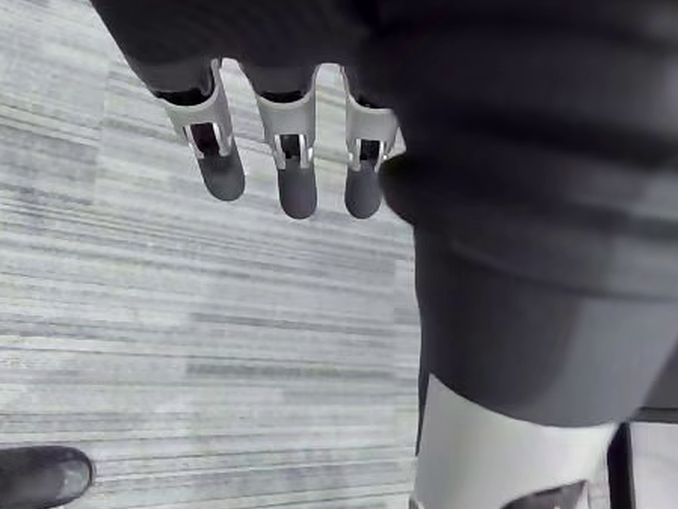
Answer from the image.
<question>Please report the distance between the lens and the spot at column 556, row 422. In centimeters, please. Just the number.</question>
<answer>6</answer>
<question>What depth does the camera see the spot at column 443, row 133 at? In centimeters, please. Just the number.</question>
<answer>5</answer>
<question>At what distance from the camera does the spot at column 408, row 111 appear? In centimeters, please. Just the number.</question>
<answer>6</answer>
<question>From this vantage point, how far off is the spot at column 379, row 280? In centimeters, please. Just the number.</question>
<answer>80</answer>
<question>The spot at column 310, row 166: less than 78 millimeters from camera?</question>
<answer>no</answer>
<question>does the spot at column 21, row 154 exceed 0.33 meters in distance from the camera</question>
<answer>yes</answer>
